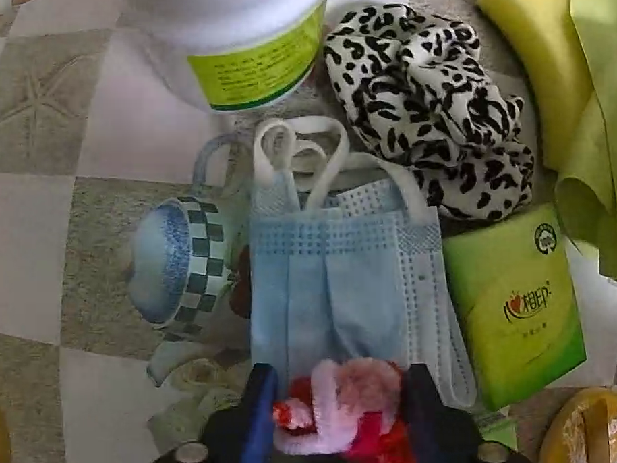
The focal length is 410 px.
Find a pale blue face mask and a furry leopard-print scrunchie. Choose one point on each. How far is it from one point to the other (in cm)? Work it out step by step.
Pale blue face mask: pixel (346, 270), depth ≈ 12.7 cm
Furry leopard-print scrunchie: pixel (414, 91), depth ≈ 11.9 cm
Offset in the image plane ≈ 6.0 cm
Depth offset = 12.7 - 11.9 = 0.8 cm
Distance = √(offset in the image plane² + depth offset²) = √(6.0² + 0.8²) = 6.1 cm
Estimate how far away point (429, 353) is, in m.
0.131
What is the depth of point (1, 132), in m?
0.128
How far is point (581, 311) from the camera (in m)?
0.161
